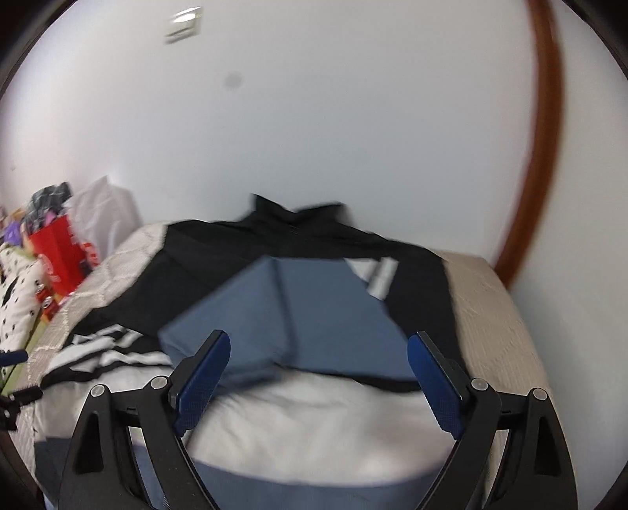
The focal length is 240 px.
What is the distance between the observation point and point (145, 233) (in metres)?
0.47

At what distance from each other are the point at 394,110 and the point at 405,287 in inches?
12.48

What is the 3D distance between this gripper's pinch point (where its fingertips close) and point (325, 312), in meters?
0.19

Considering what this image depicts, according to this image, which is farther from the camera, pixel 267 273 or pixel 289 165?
pixel 289 165

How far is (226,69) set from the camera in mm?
332

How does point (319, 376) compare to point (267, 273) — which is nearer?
point (319, 376)

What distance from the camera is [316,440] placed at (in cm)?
18.2

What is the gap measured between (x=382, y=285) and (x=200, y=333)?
265mm

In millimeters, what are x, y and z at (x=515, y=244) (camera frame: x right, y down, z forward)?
(458, -52, 441)

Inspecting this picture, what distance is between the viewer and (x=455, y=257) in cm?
47.7

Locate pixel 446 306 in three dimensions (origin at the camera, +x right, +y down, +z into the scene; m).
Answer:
(0.194, 0.063, 0.342)

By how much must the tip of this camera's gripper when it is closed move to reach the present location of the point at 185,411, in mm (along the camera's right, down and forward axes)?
(-45, 10, -70)

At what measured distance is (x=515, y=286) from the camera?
46.4 centimetres

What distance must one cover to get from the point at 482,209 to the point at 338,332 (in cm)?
42.1

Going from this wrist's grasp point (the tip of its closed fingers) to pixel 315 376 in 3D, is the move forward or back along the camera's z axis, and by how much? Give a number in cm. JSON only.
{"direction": "forward", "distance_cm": 11.3}

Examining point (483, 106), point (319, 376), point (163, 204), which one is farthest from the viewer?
point (163, 204)

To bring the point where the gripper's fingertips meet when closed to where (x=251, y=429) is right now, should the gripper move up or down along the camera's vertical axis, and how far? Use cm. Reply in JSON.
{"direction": "down", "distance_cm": 11.2}

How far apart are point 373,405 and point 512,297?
49.8cm

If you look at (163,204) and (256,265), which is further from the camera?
(163,204)

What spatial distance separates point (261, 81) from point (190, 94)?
165mm

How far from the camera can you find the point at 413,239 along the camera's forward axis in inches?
19.95

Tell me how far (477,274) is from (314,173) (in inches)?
15.38

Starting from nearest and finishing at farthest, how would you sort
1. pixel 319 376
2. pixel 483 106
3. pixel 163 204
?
pixel 319 376 < pixel 483 106 < pixel 163 204

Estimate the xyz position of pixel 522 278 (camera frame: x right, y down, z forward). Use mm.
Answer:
(487, 29, 446)

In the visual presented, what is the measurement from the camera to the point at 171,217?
53.7 cm

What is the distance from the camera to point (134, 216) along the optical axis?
53.7 centimetres

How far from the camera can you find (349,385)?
0.762 feet
